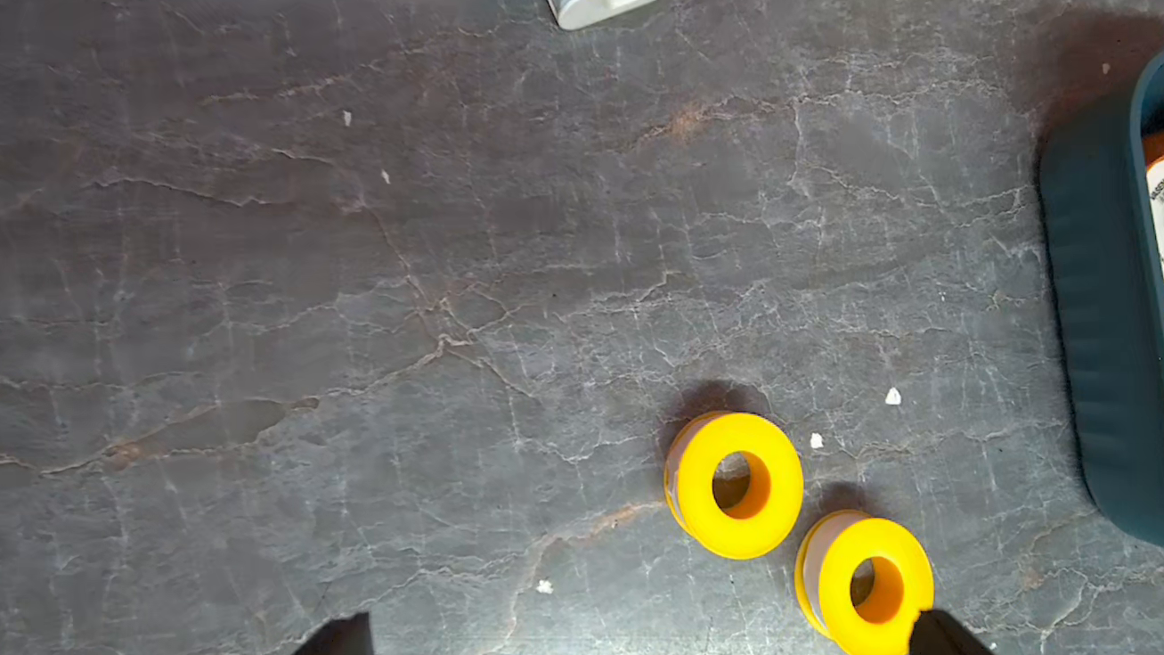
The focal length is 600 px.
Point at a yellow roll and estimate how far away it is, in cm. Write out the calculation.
Position in the image: (746, 528)
Edge pixels: (664, 486), (802, 486)
Span in pixels = 802 - 664 = 138 px
Real span ~ 6.2 cm
Distance = focal length * real span / span in pixels = 600 * 6.2 / 138 = 27.0 cm
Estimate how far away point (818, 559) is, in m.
0.271
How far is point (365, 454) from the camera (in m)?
0.252
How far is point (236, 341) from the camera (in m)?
0.246
